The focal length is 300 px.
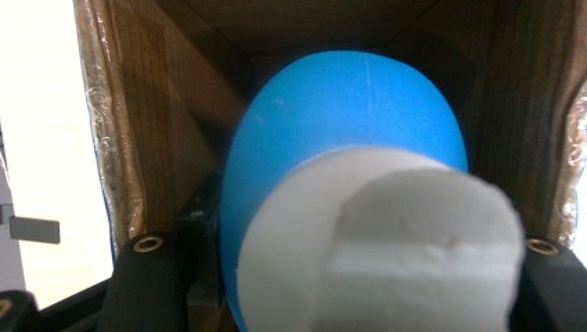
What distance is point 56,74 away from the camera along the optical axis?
0.247 meters

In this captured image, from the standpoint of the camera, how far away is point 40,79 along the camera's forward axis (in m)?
0.248

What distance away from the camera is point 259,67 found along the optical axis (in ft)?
0.745

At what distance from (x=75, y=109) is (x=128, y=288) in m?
0.250

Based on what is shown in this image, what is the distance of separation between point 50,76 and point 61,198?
4.16 inches

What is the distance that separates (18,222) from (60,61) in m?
0.152

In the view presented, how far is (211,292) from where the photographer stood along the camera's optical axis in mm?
85

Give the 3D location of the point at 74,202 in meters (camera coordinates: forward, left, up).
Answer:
(0.267, 0.196, -0.033)

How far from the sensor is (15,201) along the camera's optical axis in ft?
0.883

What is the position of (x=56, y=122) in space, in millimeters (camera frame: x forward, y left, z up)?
(255, 202, 38)

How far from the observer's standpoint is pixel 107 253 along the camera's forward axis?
274 millimetres

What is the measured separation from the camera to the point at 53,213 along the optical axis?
27.0cm

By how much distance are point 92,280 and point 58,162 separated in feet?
0.373

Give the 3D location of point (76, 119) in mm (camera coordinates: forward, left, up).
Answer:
(253, 183, 40)

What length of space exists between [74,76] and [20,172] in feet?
0.334

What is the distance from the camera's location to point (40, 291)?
285mm

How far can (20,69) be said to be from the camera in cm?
24.8

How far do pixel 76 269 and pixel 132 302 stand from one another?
0.283 metres
